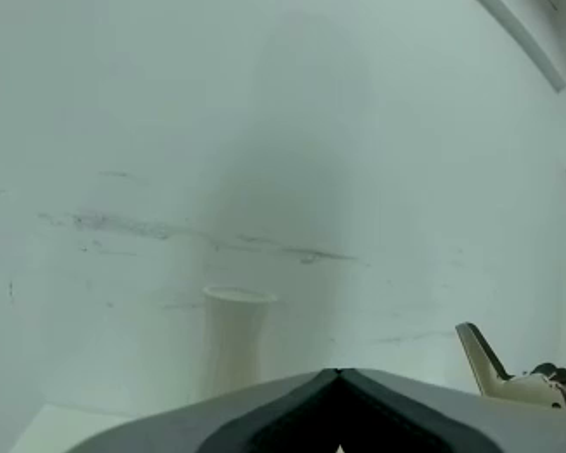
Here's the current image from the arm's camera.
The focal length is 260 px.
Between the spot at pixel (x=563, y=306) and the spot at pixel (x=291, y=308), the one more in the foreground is the spot at pixel (x=291, y=308).
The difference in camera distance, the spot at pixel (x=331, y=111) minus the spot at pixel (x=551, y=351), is -10 in.
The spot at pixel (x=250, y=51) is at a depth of 16 in.
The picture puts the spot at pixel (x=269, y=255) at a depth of 16 in.
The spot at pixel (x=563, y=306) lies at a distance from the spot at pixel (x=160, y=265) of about 61 in.
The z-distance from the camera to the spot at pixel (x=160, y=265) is 14 in.
